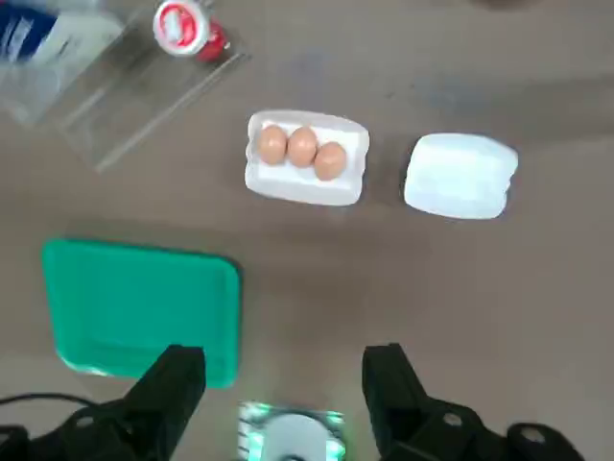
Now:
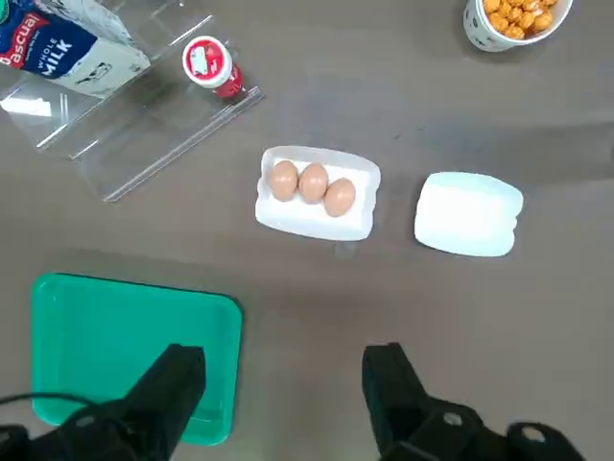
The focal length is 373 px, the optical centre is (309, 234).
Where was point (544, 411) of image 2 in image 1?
[526, 360]
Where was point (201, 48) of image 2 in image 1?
[173, 13]
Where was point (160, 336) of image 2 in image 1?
[164, 295]
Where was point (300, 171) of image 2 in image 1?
[289, 135]
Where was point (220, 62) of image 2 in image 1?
[194, 27]
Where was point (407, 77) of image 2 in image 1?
[399, 30]
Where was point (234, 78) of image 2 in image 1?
[214, 39]
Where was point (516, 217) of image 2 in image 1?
[510, 179]
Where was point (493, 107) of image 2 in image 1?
[492, 60]
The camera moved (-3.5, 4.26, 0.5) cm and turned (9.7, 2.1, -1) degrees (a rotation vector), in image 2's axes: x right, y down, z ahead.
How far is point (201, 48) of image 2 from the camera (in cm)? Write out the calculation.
Same point in image 1: (173, 13)
Lens distortion: small
With the camera's turn undone = (173, 13) rotated by (-9.7, -2.1, 1) degrees = (172, 87)
Disparity in y = 87 − 48 = 39 px
Pixels from centre = 87 − 234 = -147 px
Depth = (focal length × move down − pixels from centre × move ahead) / disparity = (373 × 4.26 − (-147) × 0.5) / 39 = (1588.98 − (-73.5)) / 39 = 1662.48 / 39 = 42.6 cm
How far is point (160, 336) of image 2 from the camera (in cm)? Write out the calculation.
Same point in image 1: (164, 295)
Lens distortion: small
With the camera's turn undone = (164, 295) rotated by (-9.7, -2.1, 1) degrees = (140, 361)
Disparity in y = 361 − 336 = 25 px
Pixels from centre = 361 − 234 = 127 px
Depth = (focal length × move down − pixels from centre × move ahead) / disparity = (373 × 4.26 − 127 × 0.5) / 25 = (1588.98 − 63.5) / 25 = 1525.48 / 25 = 61.0 cm
